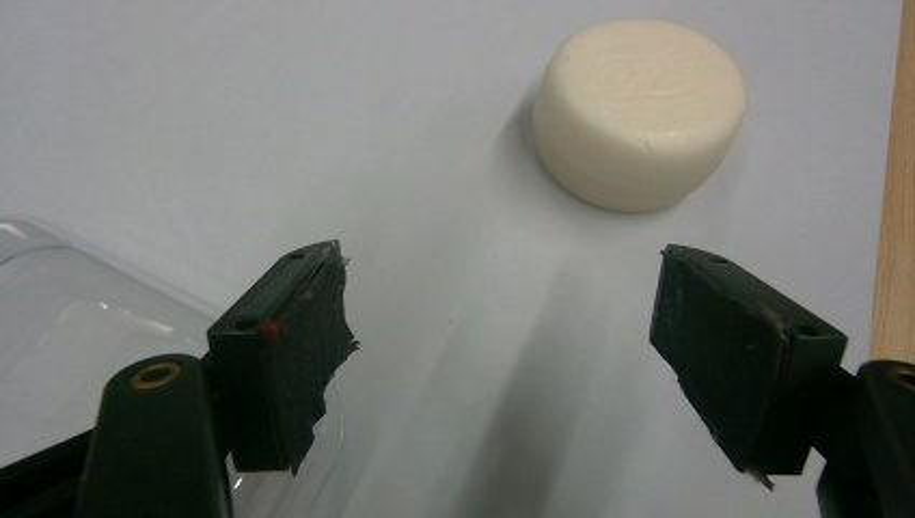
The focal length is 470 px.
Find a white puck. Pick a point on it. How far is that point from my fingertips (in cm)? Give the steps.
Where the fingertips would meet: at (497, 290), depth ≈ 11.4 cm
White puck: at (642, 111), depth ≈ 13.9 cm
Ahead = object depth - fingertip depth = 13.9 - 11.4 = 2.5 cm
Right of the fingertips ≈ 4.5 cm
Down from the fingertips ≈ -5.2 cm
Distance = √(ahead² + right² + down²) = √(2.5² + 4.5² + (-5.2)²) = 7.3 cm
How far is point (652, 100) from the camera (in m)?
0.141
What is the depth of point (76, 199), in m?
0.166
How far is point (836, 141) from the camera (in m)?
0.182
